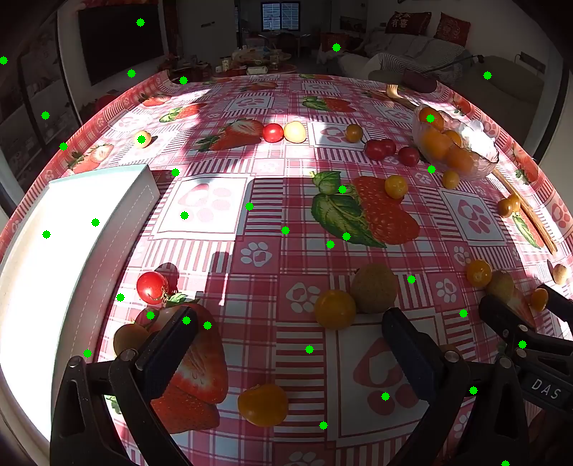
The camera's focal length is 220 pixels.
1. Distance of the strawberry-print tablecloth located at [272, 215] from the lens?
around 15.5 cm
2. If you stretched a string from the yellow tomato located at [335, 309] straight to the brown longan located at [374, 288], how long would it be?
around 2.3 cm
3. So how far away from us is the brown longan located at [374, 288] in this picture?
around 10.3 cm
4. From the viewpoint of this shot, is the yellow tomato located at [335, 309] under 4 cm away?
no
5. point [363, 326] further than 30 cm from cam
no
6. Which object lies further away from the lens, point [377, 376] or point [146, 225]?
point [146, 225]
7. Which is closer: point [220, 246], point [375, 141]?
point [220, 246]
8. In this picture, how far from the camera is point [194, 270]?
around 12.8 cm
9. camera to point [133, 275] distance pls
around 12.5 cm
